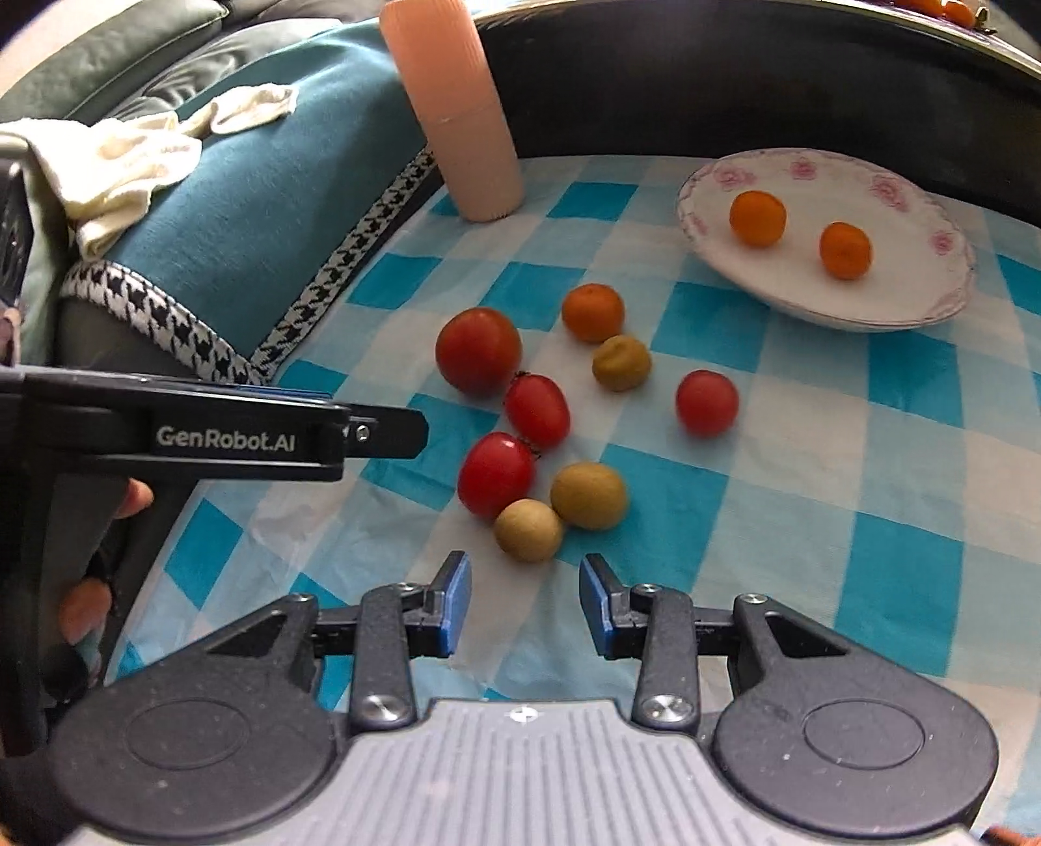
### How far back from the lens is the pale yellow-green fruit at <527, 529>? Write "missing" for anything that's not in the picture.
17.9 cm

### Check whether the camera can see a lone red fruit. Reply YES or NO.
YES

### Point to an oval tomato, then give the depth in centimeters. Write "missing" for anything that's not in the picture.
<537, 410>, 20.7 cm

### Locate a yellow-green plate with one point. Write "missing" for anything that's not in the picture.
missing

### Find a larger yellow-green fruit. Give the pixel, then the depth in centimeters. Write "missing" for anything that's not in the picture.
<589, 496>, 17.9 cm

